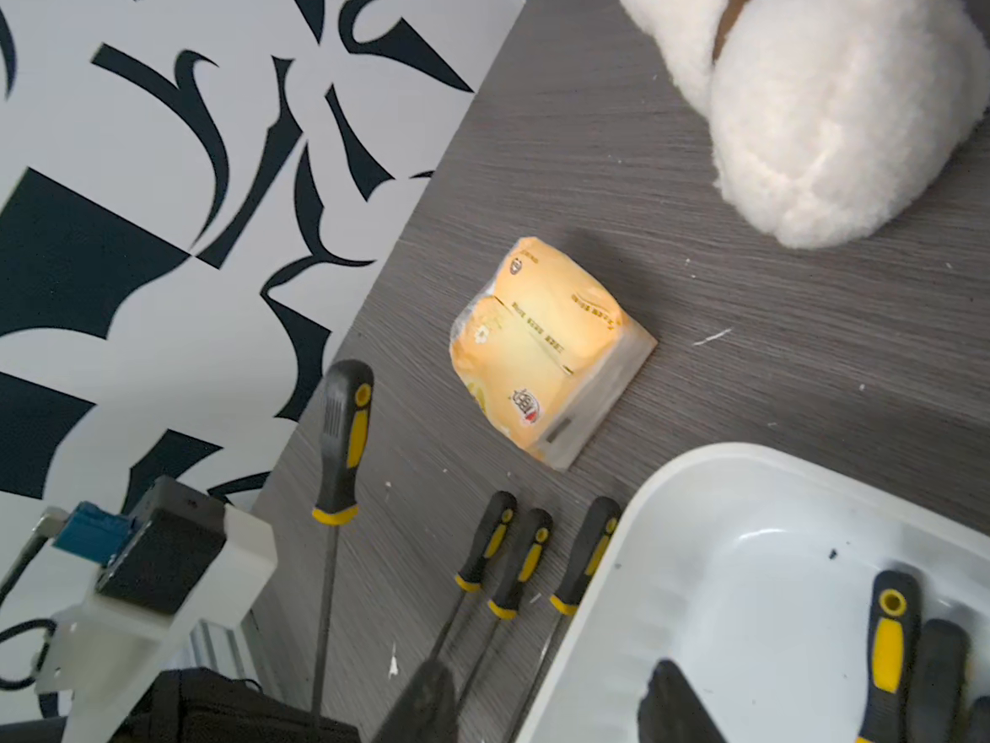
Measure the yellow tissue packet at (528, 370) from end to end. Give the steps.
Real size: about 10.2 cm
Edges: (490, 421), (597, 282)
Size in the image = sqrt((597 - 490)^2 + (421 - 282)^2) = 175 px
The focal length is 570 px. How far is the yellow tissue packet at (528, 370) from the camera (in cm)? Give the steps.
Depth = focal length * real size / size in the image = 570 * 10.2 / 175 = 33.2 cm
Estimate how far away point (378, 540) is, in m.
0.46
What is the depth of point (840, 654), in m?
0.22
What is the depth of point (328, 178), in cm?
63.9
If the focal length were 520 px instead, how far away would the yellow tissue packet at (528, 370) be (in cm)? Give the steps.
Depth = focal length * real size / size in the image = 520 * 10.2 / 175 = 30.3 cm
